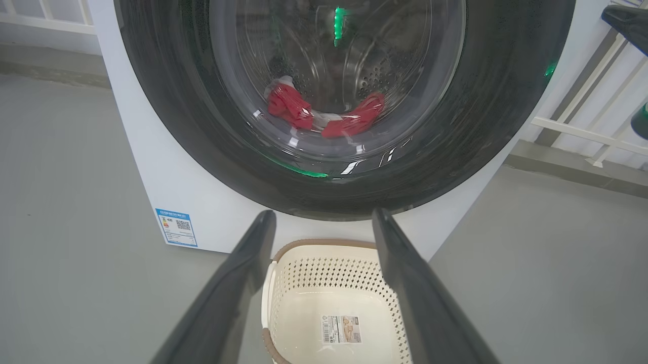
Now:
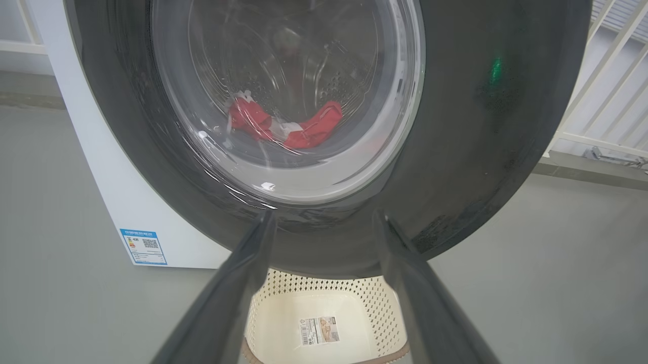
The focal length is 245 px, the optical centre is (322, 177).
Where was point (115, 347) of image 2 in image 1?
[144, 322]
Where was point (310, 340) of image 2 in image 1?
[331, 338]
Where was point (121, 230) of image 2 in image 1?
[157, 210]
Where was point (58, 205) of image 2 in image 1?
[101, 180]
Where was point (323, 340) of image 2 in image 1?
[345, 340]
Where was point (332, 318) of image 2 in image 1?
[355, 318]
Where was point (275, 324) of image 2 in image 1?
[297, 317]
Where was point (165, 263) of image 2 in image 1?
[195, 245]
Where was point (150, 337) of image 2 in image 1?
[177, 316]
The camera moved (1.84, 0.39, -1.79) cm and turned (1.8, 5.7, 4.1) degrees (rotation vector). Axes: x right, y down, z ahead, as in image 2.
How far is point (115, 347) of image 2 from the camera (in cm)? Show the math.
Match in image 1: (144, 322)
Lens distortion: too large to triangulate
Depth by eye ≈ 41.9 cm
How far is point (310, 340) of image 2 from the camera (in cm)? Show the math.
Match in image 1: (331, 338)
Lens distortion: small
Corrected for the turn = (331, 338) rotated by (-1.8, -5.7, -4.1) degrees = (319, 349)
Disparity in x = 319 − 310 = 9 px, too small to triangulate
Depth by eye ≈ 47.1 cm
